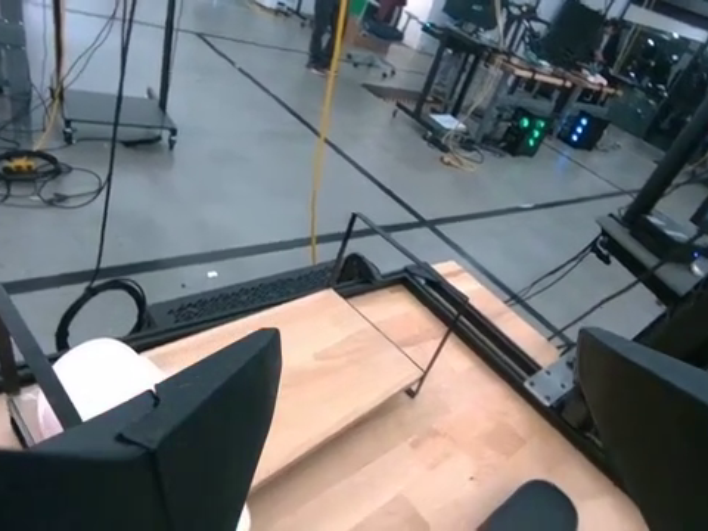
Which object lies further away from the lens, pixel (77, 341) or pixel (531, 505)?
pixel (77, 341)
So which is further, pixel (84, 314) or pixel (391, 148)?
pixel (391, 148)
I need to know if pixel (578, 278) is closer than 7 metres to the camera. (yes/no)
yes
